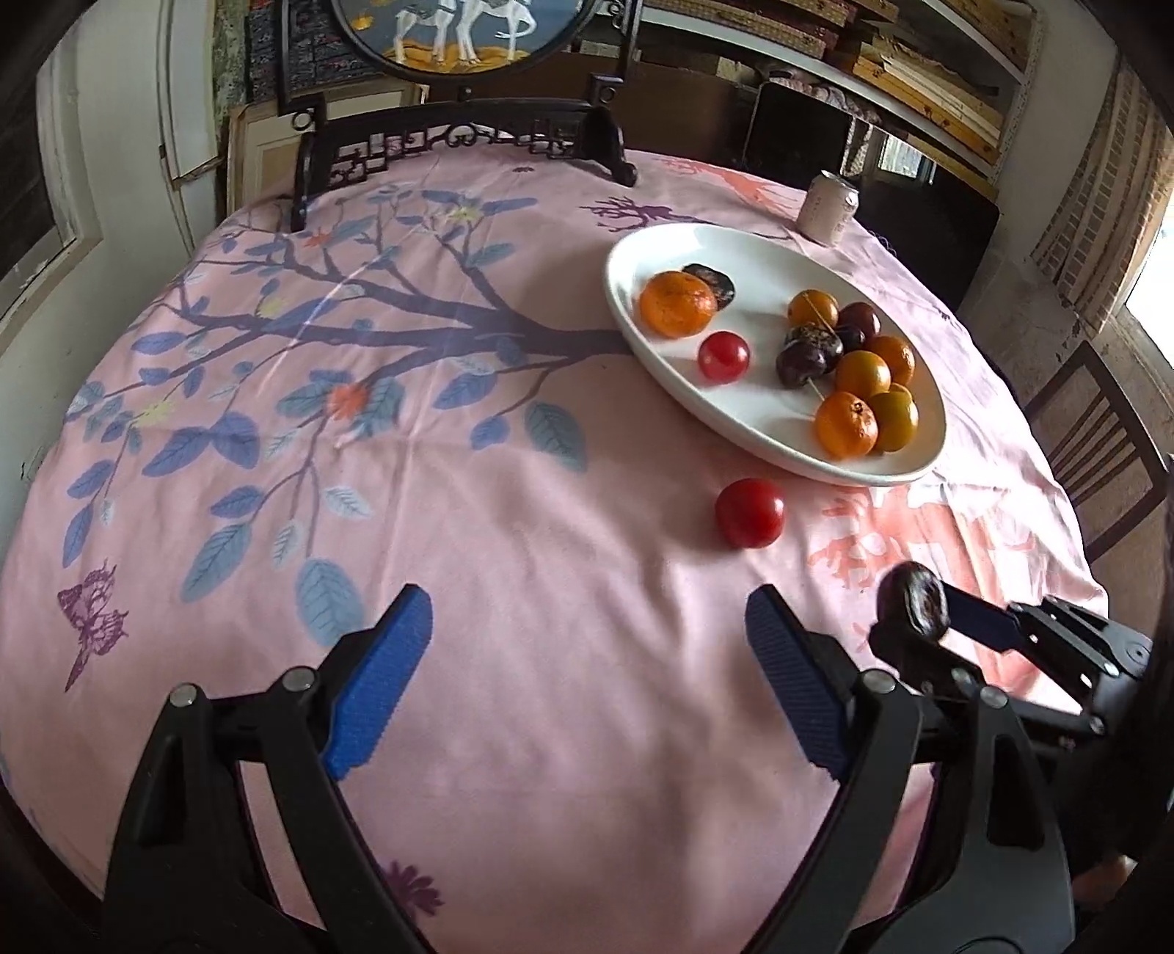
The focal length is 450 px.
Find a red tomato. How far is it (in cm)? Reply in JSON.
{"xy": [752, 511], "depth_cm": 17.7}
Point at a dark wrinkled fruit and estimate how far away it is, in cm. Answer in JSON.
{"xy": [800, 362], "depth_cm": 24.0}
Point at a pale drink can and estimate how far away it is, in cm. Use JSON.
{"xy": [833, 200], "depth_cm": 41.2}
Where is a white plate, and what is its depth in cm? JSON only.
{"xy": [756, 412], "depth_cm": 23.8}
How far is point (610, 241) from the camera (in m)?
0.336
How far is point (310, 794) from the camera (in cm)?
4.3
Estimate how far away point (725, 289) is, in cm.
27.8
